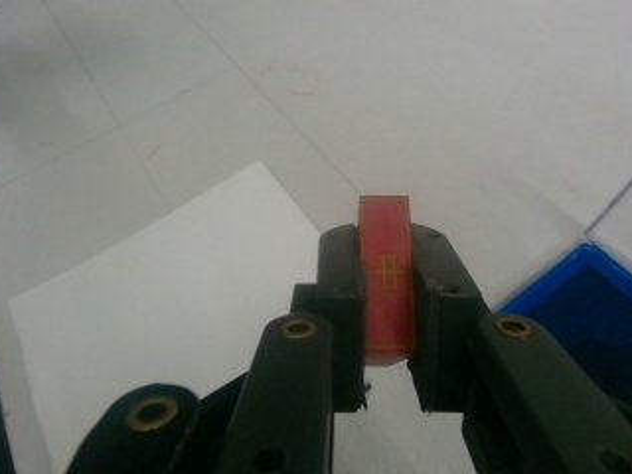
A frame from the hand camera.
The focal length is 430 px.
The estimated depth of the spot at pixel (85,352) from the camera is 208 mm.
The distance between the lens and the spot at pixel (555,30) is 284 mm.
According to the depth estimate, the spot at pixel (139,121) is 296 mm from the camera.
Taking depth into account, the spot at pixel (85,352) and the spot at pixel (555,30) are 345 mm apart.
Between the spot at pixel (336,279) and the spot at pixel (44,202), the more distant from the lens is the spot at pixel (44,202).
